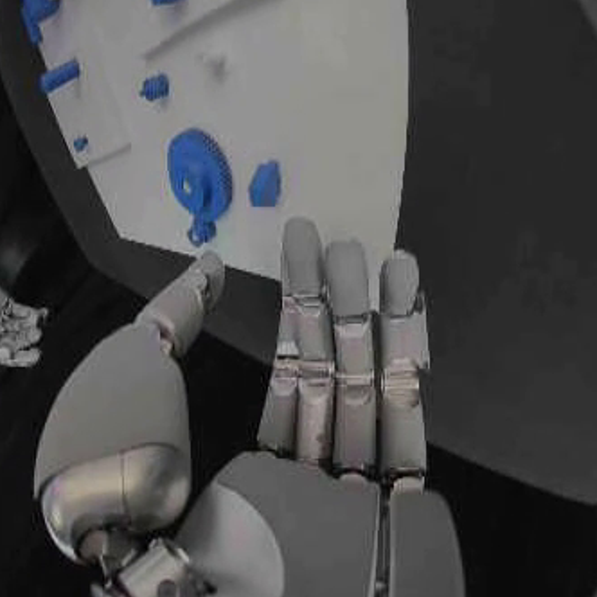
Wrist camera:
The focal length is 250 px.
How far would I have to move to get from the surface at (320, 207) to the surface at (448, 335) in a straight line? (Unit: millimetres)
121

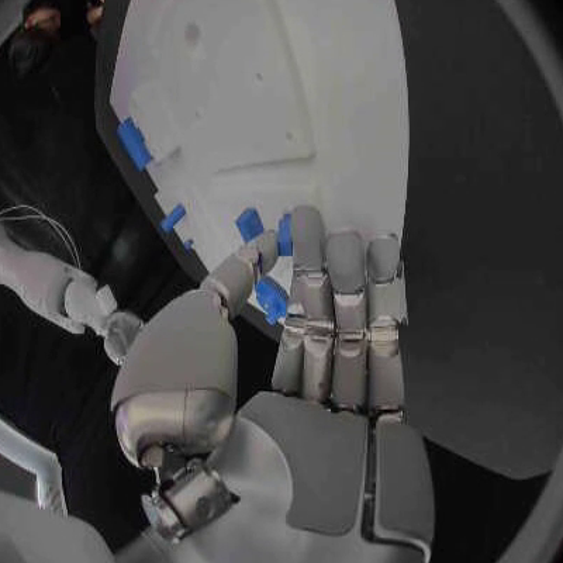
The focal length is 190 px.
How far would I have to move to get from the surface at (303, 87) to the surface at (306, 144) in a straight line? (Unit: millimetres)
24

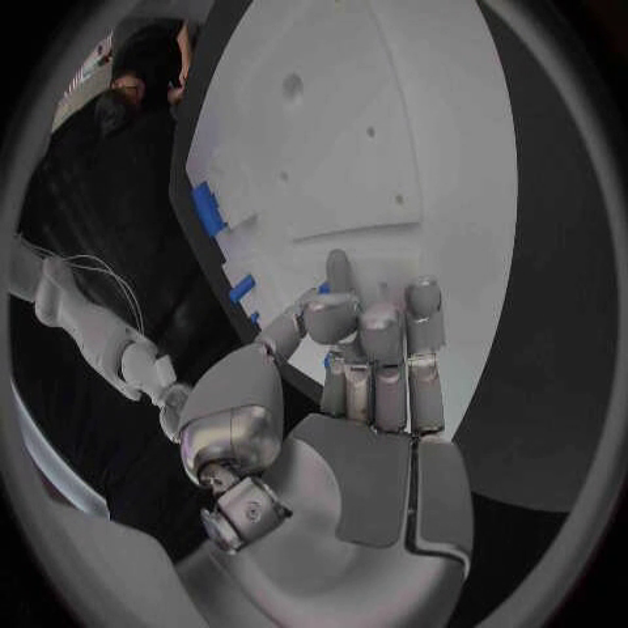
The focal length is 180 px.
How far would I have to move to get from the surface at (216, 169) to the surface at (395, 245) in a straight line? (Unit: millimetres)
193

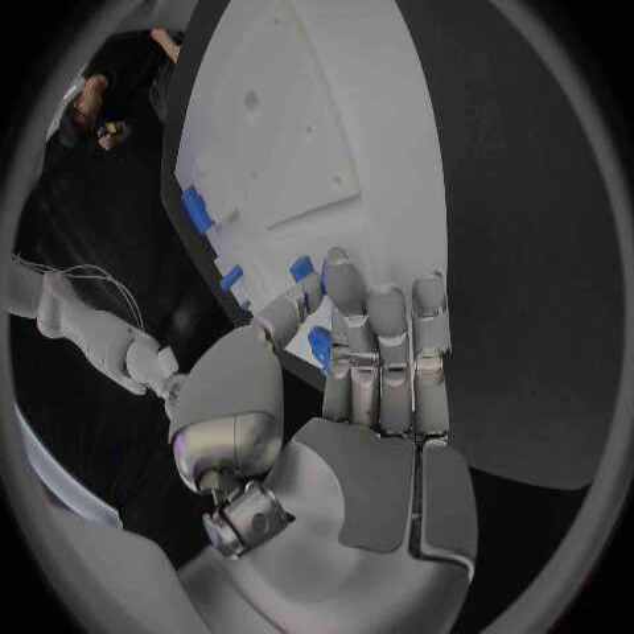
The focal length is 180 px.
How far would I have to move to get from the surface at (225, 285) to the surface at (344, 204) in a straight line? (Unit: millimetres)
199

